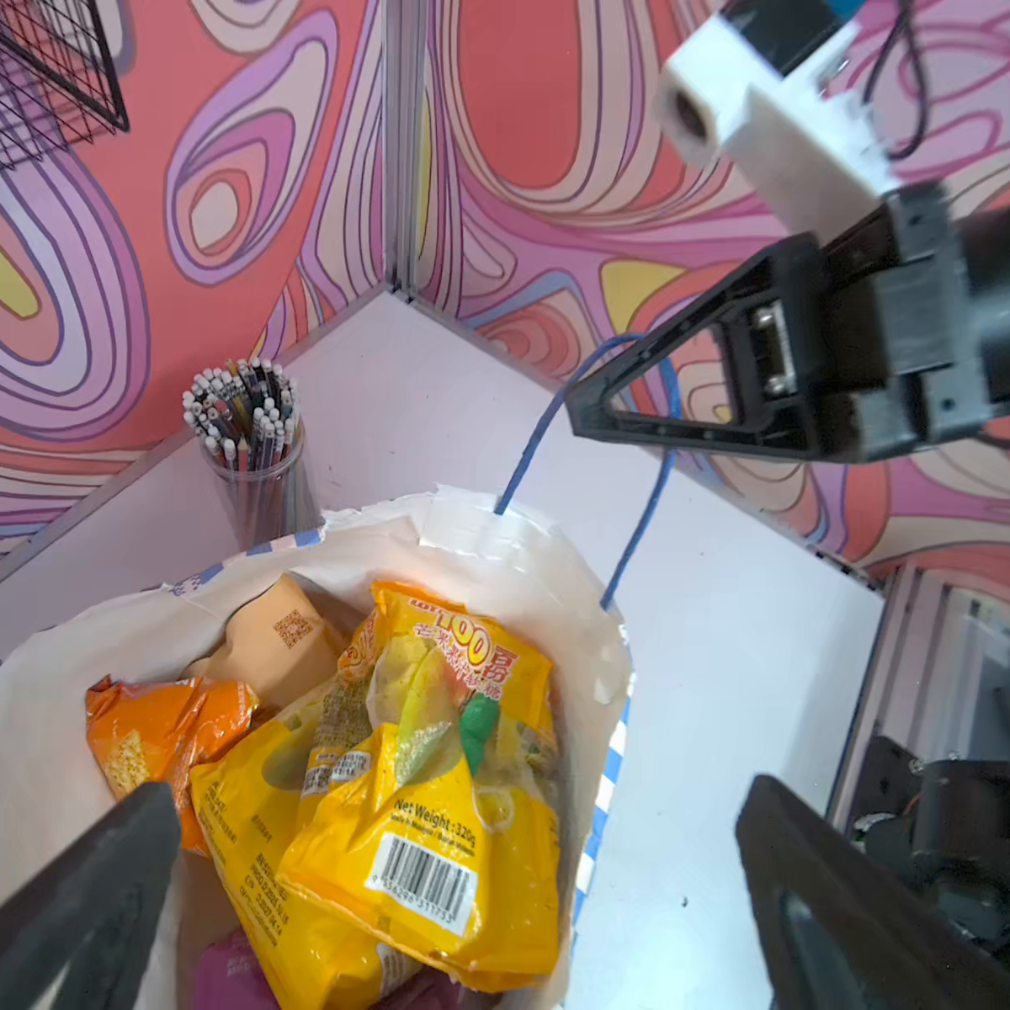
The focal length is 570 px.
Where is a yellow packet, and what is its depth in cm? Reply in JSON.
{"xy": [427, 847], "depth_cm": 24.9}
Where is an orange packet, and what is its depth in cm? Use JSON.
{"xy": [158, 727], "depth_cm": 32.2}
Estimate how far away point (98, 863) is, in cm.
7.5
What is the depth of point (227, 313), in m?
0.64
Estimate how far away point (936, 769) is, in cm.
39.3
